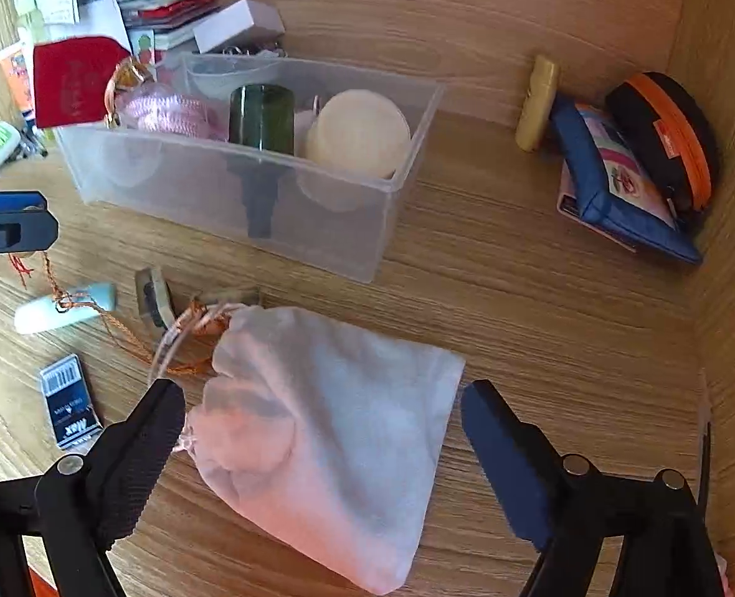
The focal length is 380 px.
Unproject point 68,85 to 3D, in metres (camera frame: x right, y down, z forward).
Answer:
(-0.183, -0.134, 0.157)

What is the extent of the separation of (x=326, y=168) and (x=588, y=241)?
224 mm

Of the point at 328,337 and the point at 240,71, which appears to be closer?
the point at 328,337

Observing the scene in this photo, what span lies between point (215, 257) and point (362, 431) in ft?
0.474

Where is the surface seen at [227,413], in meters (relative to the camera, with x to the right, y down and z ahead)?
(-0.051, 0.043, 0.132)

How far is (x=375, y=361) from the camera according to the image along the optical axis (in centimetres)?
16.8

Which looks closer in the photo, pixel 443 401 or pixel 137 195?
pixel 443 401

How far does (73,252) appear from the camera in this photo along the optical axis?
21.5cm

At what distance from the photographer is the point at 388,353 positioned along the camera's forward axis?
173mm

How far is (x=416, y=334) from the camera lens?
0.667ft

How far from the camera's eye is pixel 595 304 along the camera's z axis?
0.230 metres

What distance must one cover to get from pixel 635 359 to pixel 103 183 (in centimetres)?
39.3

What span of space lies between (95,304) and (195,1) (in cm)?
32.9

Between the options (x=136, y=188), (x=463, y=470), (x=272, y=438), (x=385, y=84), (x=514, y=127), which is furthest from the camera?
(x=514, y=127)

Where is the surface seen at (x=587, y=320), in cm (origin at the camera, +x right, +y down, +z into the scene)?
(14.3, 1.5, 22.0)

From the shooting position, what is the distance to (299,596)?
116mm

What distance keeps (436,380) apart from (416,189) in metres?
0.169

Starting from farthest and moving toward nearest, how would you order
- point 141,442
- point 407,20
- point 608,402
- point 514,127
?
point 514,127 → point 407,20 → point 608,402 → point 141,442

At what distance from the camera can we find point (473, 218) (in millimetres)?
271

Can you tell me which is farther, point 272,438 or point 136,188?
point 136,188

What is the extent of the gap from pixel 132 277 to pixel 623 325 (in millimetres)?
322

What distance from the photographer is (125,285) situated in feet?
0.664

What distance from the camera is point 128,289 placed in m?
0.201
